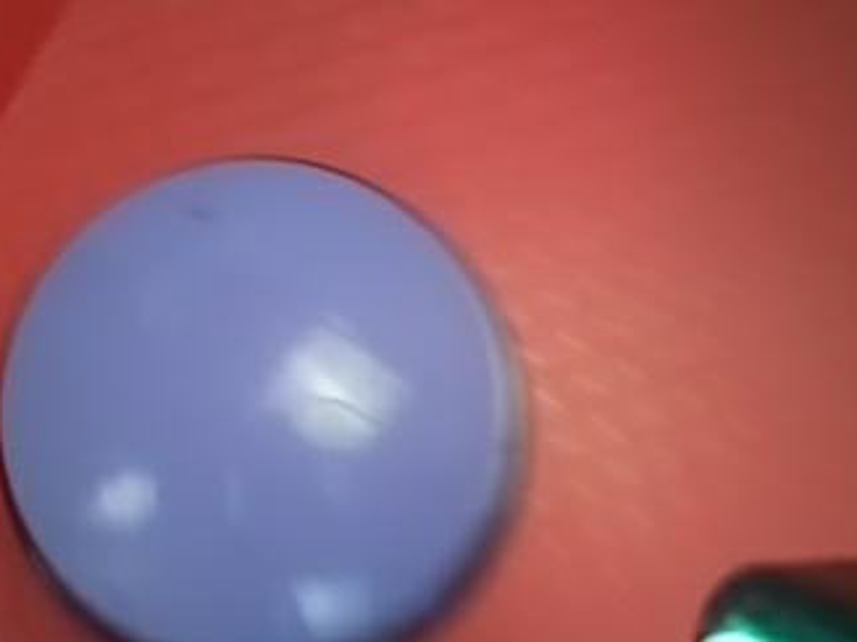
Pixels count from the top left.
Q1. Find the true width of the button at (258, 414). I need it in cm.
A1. I'd say 7.1 centimeters.

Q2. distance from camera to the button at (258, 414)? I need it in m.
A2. Roughly 0.117 meters from the viewpoint.

